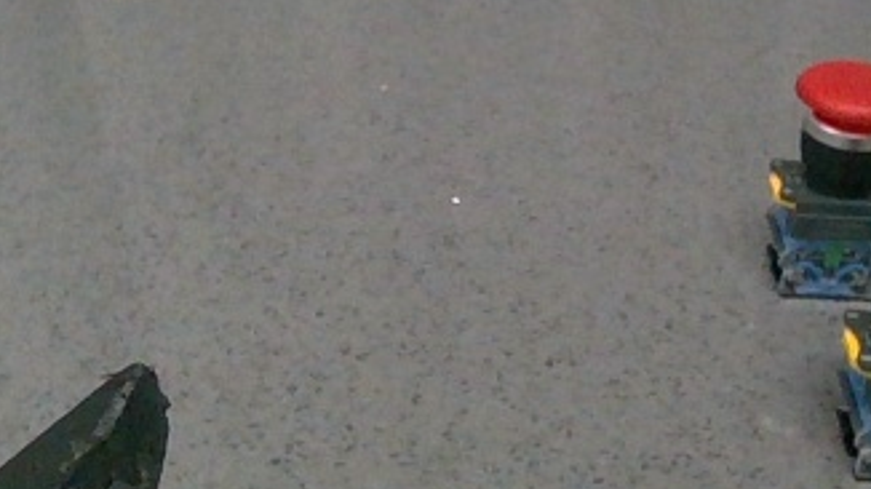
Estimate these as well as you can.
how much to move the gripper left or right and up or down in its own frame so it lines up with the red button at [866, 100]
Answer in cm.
10.8 cm to the right; 8.3 cm down

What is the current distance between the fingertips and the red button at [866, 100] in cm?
roughly 26.1 cm

